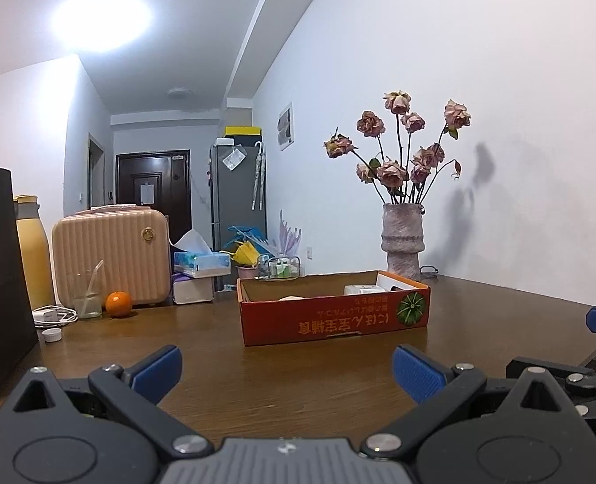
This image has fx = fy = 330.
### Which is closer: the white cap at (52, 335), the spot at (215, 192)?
The white cap at (52, 335)

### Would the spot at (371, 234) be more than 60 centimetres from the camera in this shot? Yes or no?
Yes

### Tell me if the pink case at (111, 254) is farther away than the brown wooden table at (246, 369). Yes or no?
Yes

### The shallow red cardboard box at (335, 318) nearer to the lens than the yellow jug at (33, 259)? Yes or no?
Yes

